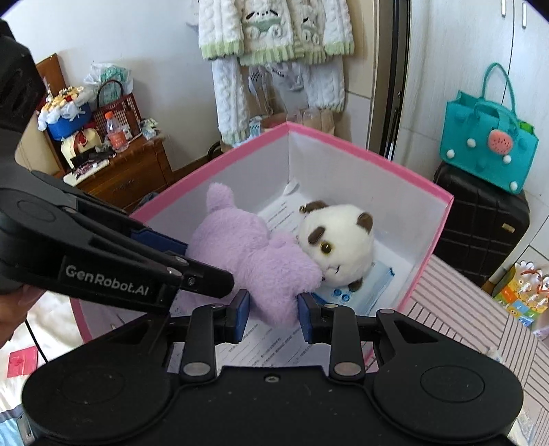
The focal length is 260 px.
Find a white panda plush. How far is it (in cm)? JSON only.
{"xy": [336, 236], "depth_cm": 19.4}
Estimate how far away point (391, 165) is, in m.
0.213
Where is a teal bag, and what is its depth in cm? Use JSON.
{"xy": [469, 122], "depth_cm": 46.3}
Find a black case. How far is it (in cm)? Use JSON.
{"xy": [487, 222], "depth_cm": 54.5}
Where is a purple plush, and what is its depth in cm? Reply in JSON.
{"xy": [233, 240], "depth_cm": 16.3}
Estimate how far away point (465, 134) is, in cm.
49.4
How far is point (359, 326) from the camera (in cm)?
9.4
